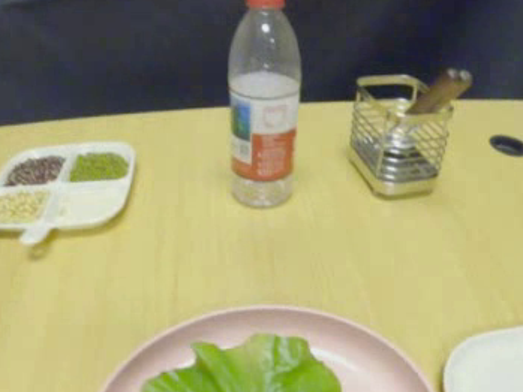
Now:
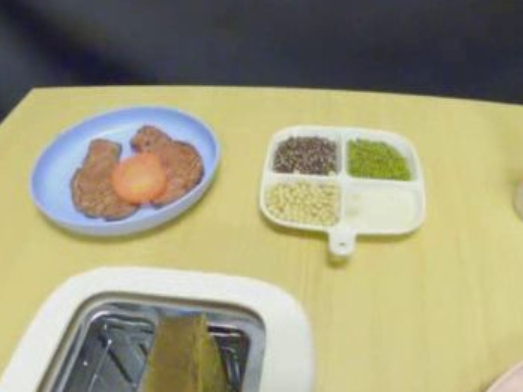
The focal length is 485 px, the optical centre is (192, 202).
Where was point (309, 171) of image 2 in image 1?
[31, 183]
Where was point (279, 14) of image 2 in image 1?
[44, 55]
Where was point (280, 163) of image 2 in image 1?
[9, 180]
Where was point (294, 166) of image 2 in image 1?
[19, 181]
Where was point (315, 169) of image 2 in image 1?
[36, 181]
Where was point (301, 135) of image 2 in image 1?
[38, 156]
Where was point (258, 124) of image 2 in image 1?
[7, 152]
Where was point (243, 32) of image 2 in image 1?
[16, 75]
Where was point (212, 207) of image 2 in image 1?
out of view
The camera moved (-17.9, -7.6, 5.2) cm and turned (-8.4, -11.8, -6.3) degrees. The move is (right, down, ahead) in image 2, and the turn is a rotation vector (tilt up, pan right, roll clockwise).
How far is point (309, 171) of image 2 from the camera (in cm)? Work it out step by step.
Same point in image 1: (31, 183)
Lens distortion: too large to triangulate
Depth by eye: about 46.0 cm
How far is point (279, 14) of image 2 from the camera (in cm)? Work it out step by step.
Same point in image 1: (44, 55)
Lens distortion: too large to triangulate
Depth by eye: about 64.1 cm
